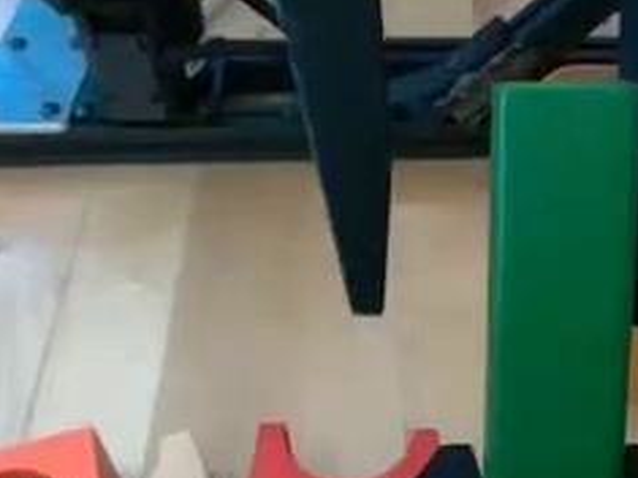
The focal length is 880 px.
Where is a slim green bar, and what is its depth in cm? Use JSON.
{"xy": [566, 153], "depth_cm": 8.8}
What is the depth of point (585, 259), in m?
0.090
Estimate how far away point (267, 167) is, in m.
0.420
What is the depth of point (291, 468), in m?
0.283
